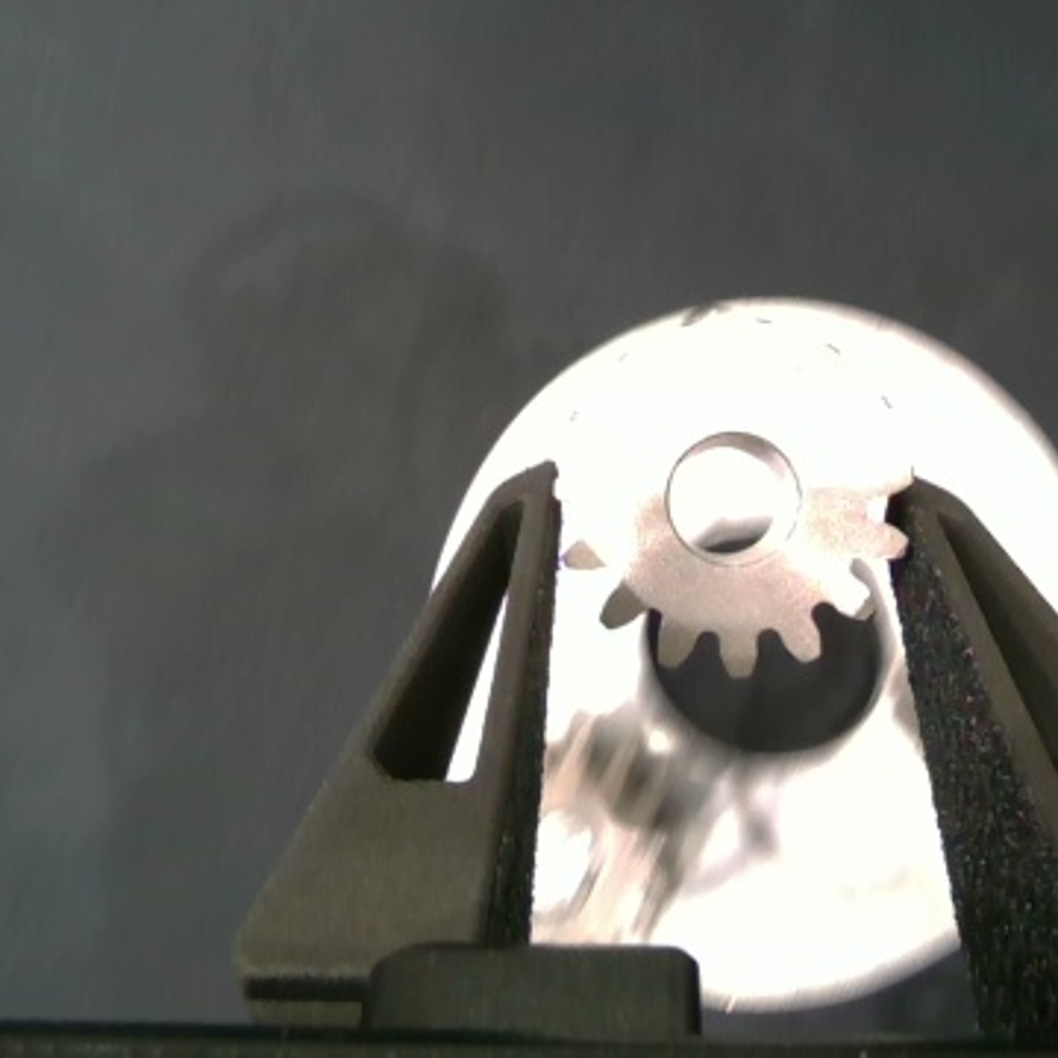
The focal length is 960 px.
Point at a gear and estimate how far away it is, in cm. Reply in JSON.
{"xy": [712, 427], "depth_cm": 11.0}
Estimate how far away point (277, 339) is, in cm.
21.1
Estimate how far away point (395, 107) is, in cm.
21.6
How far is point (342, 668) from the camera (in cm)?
20.4
